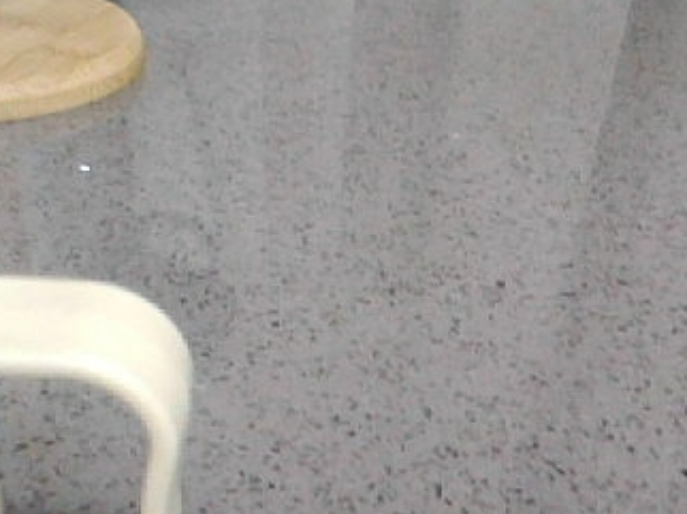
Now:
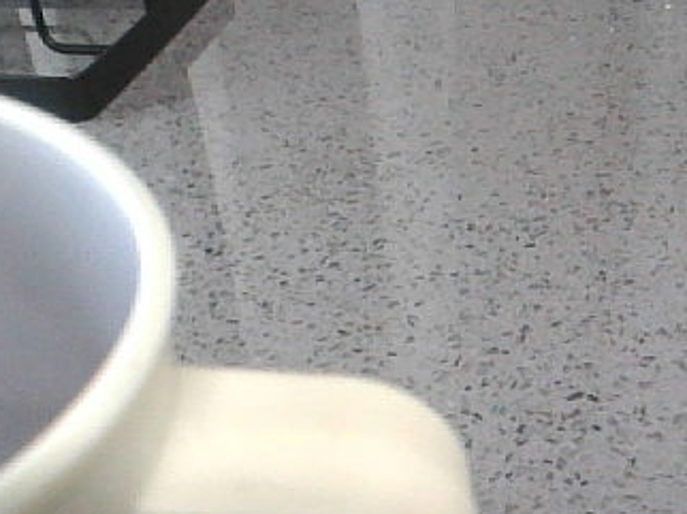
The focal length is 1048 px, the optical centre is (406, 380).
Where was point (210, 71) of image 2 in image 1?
out of view
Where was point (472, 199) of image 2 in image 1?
out of view
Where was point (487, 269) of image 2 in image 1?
out of view
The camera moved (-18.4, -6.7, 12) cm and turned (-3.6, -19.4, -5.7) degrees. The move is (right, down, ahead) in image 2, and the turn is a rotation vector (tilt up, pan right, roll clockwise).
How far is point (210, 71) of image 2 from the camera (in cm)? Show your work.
Match in image 1: out of view, so can't triangulate
Depth by eye ≈ 35.5 cm
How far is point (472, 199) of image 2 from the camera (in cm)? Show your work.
Match in image 1: out of view, so can't triangulate
Depth by eye ≈ 27.9 cm
